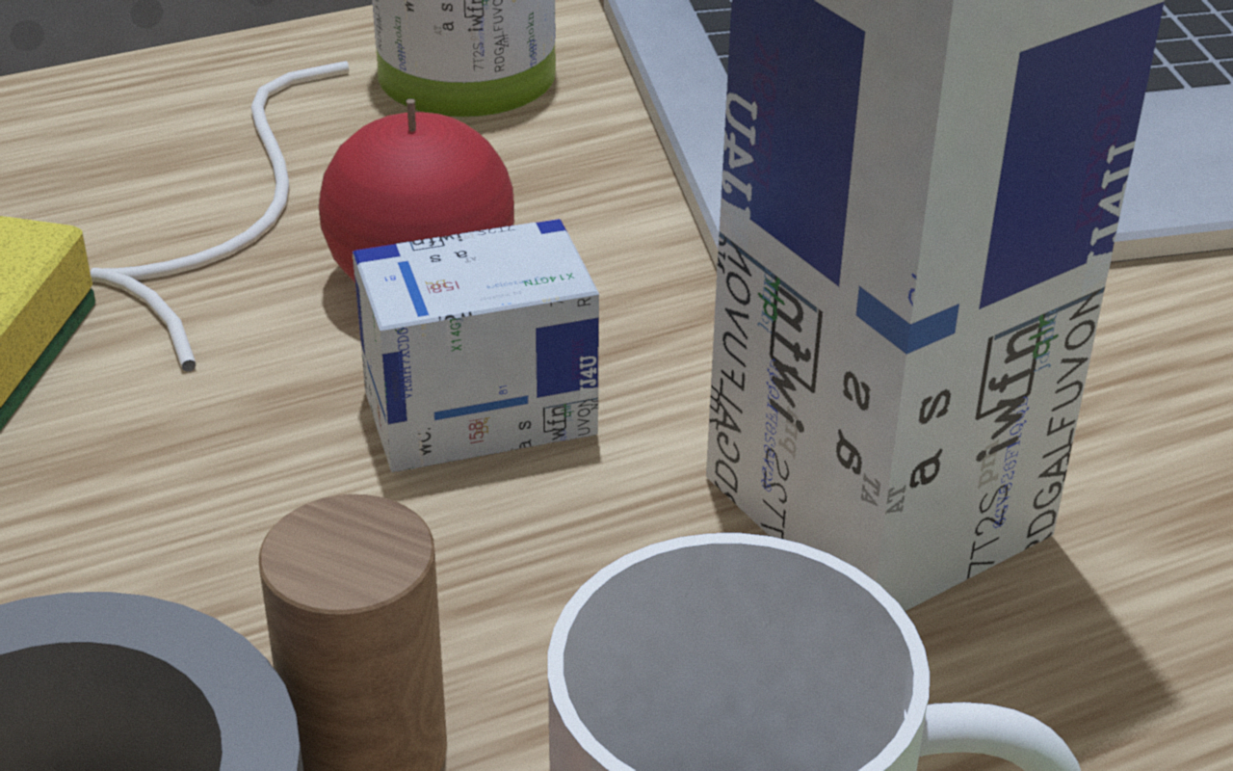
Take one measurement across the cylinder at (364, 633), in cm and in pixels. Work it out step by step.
True size ≈ 3.9 cm
Opposite edges: (270, 640), (439, 629)
Size in pixels = √((439 − 270)² + (640 − 629)²) = 169 px
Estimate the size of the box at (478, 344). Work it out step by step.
True size ≈ 7.2 cm
Opposite edges: (362, 363), (599, 326)
Size in pixels = √((599 − 362)² + (363 − 326)²) = 240 px
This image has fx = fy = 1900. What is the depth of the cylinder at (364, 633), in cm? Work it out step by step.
Distance from the camera = focal length × true size / size in pixels = 1900 × 3.9 / 169 = 43.8 cm
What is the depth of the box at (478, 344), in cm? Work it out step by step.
Distance from the camera = focal length × true size / size in pixels = 1900 × 7.2 / 240 = 57.0 cm
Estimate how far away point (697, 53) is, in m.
0.738
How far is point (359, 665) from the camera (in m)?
0.428
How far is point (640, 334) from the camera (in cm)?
61.4
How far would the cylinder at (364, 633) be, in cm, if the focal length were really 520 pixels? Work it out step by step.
Distance from the camera = focal length × true size / size in pixels = 520 × 3.9 / 169 = 12.0 cm
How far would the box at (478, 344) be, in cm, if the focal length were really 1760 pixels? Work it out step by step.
Distance from the camera = focal length × true size / size in pixels = 1760 × 7.2 / 240 = 52.8 cm
